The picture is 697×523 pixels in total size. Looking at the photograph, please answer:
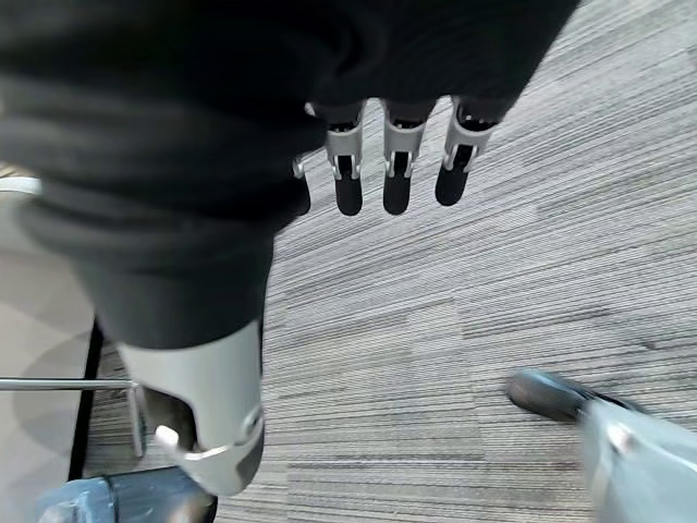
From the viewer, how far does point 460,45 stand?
0.06 m

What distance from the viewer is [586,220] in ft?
1.86

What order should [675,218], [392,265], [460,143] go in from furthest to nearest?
[392,265] > [675,218] > [460,143]

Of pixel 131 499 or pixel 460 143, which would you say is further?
pixel 131 499

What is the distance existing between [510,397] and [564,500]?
6.02 inches

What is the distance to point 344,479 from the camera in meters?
0.69

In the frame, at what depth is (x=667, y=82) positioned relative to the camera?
1.808 feet

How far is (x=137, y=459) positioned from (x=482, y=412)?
1027 mm

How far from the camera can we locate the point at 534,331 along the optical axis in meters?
0.57

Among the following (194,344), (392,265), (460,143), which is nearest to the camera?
(194,344)

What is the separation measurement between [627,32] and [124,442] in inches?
63.48

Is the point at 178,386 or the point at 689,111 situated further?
the point at 689,111

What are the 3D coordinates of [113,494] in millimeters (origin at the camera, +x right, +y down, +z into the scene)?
(-466, 463, 730)

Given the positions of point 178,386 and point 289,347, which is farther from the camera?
point 289,347

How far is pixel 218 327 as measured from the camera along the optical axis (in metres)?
0.07

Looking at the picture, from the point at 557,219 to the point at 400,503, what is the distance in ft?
1.87

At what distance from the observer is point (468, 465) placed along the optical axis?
0.58 m

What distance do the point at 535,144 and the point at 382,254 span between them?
34.4 cm

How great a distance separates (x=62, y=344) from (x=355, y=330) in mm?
1163

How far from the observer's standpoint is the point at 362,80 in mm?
67

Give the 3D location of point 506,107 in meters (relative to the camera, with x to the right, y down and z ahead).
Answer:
(0.053, -0.051, 0.105)

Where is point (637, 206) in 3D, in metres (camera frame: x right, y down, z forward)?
(0.475, -0.109, 0.539)

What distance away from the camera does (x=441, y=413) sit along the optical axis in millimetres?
619
